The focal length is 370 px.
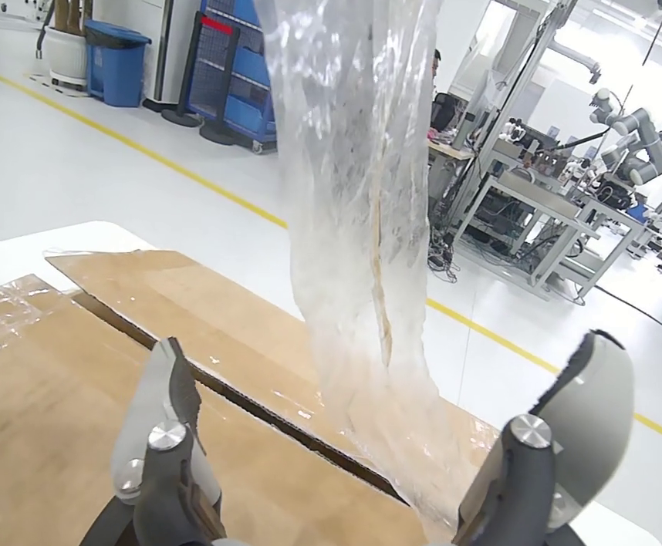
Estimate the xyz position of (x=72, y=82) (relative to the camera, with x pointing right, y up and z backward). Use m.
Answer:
(-2.080, 1.511, -3.076)

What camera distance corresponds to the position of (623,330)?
2.959m

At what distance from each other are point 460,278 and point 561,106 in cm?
291.1

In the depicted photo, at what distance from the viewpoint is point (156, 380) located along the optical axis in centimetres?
10.1

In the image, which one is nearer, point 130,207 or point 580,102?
point 130,207

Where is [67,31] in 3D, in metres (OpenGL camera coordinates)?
(-2.063, 1.883, -2.984)

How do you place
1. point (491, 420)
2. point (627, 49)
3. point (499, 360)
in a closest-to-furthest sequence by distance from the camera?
point (491, 420) → point (499, 360) → point (627, 49)

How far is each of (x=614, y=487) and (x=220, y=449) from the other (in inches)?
74.38

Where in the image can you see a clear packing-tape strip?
(352, 127)

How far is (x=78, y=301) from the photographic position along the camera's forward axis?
22.3 cm

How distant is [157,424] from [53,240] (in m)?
0.589

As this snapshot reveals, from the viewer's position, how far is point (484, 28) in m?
4.270

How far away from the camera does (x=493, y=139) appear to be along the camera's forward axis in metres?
3.169

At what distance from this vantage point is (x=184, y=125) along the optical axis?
128.07 inches

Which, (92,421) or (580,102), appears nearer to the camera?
(92,421)

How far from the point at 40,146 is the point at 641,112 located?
164.11 inches

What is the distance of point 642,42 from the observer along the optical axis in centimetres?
388.7

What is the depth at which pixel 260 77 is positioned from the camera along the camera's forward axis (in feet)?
10.500
